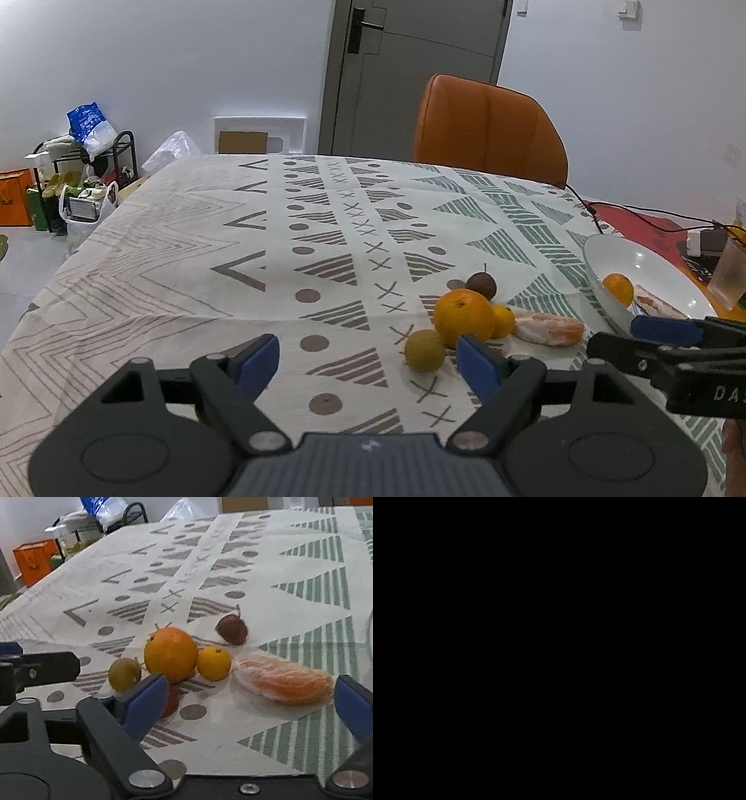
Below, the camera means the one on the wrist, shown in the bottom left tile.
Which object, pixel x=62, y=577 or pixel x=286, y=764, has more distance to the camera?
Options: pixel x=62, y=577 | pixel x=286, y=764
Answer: pixel x=62, y=577
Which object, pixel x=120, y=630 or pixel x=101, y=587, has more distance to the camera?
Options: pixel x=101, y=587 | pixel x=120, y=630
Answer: pixel x=101, y=587
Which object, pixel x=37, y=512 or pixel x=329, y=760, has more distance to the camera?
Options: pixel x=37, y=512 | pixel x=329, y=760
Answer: pixel x=37, y=512
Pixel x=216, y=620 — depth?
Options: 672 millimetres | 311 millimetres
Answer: 311 millimetres
